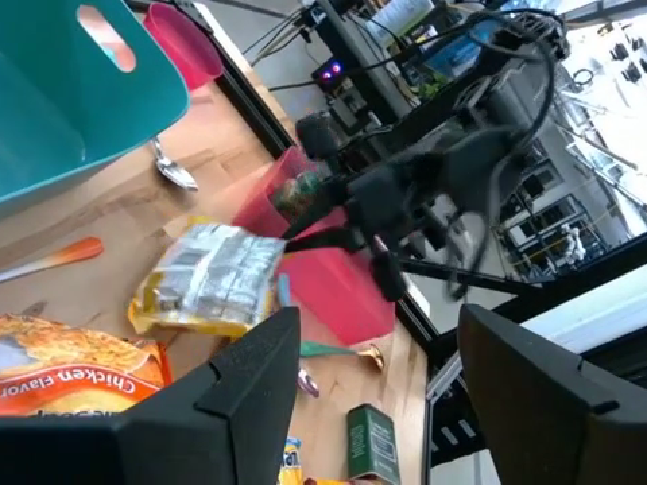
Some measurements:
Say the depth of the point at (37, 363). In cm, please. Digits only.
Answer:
24.6
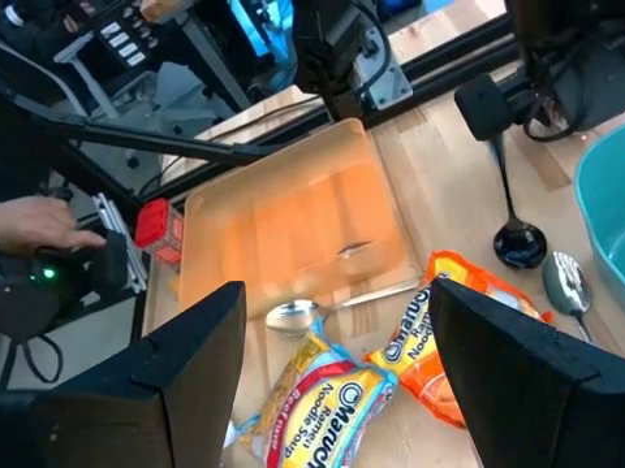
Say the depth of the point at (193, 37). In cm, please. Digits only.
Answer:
152.6
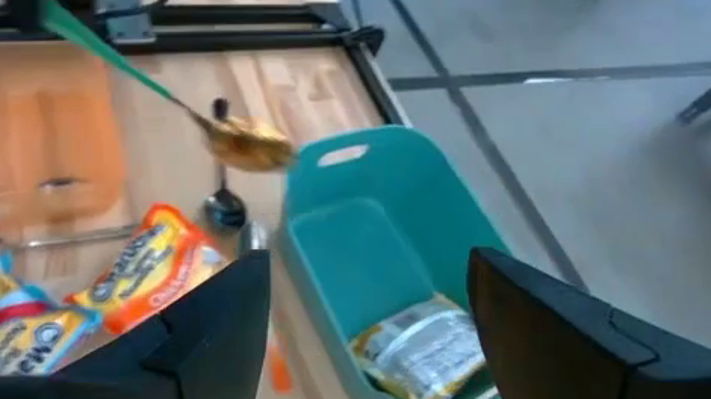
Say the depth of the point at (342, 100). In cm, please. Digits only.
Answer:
69.7
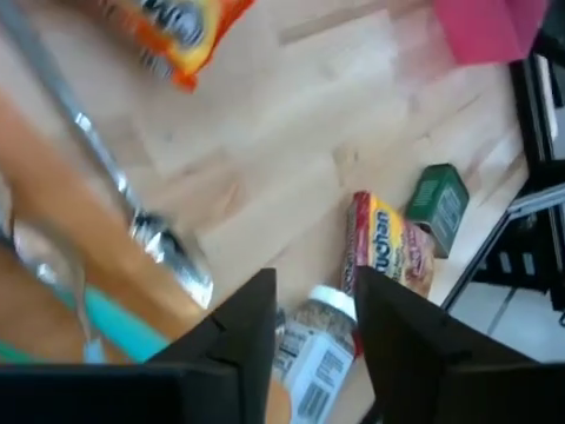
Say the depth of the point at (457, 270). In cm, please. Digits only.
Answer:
46.1
